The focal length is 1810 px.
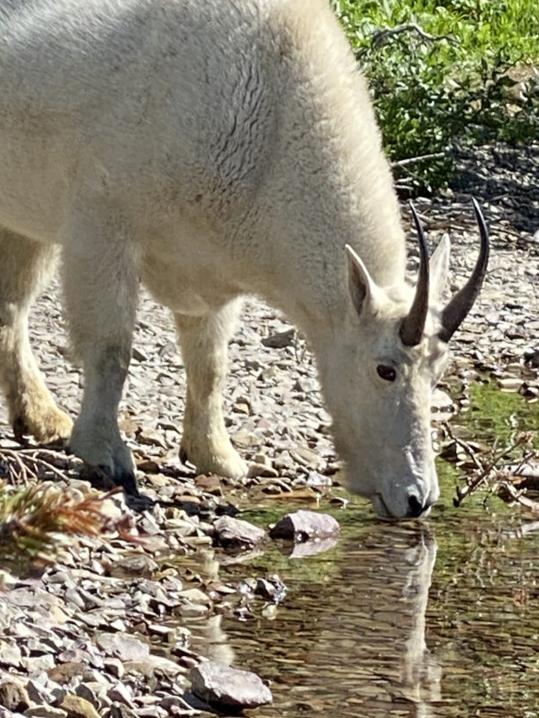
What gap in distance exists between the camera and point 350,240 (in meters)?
7.15

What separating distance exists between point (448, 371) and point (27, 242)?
3.25 meters

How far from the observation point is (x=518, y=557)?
23.6 feet

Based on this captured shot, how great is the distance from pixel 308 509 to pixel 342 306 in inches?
44.9

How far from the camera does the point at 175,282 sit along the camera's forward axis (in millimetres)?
7540

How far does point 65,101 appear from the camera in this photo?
7433mm

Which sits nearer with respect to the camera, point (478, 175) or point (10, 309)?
point (10, 309)

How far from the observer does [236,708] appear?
5.13m

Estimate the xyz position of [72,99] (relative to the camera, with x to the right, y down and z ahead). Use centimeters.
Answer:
(-81, -106, 741)

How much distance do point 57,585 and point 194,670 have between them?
973 millimetres

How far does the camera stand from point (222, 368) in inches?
323

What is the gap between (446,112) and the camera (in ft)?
48.8

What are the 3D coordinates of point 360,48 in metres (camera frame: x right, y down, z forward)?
(0.78, -2.68, 15.60)

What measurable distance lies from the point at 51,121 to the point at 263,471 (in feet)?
6.32

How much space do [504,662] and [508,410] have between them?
433 centimetres

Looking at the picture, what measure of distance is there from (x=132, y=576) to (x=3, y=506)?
4358 mm

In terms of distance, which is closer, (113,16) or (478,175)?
(113,16)

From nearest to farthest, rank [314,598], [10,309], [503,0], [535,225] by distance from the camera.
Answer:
[314,598], [10,309], [535,225], [503,0]

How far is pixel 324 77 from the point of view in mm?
7262

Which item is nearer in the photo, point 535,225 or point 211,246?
point 211,246

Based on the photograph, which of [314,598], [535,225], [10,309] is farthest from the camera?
[535,225]

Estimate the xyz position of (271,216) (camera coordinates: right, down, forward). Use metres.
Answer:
(0.01, -0.57, 7.16)

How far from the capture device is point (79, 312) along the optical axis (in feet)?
24.6
